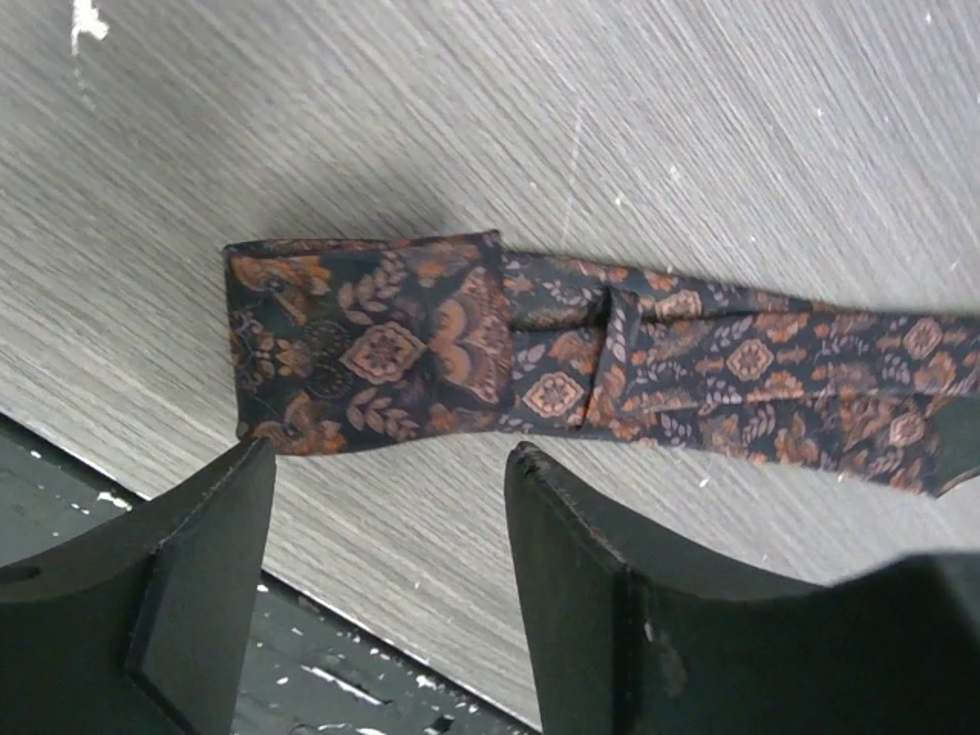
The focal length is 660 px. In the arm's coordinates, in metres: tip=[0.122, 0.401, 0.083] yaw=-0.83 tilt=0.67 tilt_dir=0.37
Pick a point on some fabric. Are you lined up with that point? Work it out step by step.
Fabric: at (408, 340)
Spot straight below the gripper: (363, 427)
Gap right in the image ≈ 0.012 m
Gap up in the image ≈ 0.022 m
Image right, in the arm's axes = (cos(yaw), sin(yaw)) = (cos(-0.83), sin(-0.83)) = (0.675, -0.738)
Image up, in the arm's axes = (-sin(yaw), cos(yaw)) = (0.738, 0.675)
Move = gap right * image right + gap up * image up = 0.012 * (0.675, -0.738) + 0.022 * (0.738, 0.675) = (0.024, 0.006) m
New position = tip + move = (0.122, 0.401) + (0.024, 0.006) = (0.146, 0.407) m
Distance to move = sqrt(0.024^2 + 0.006^2) = 0.025 m
Lined up (within 0.02 m)? 0.025 >= 0.02, so no
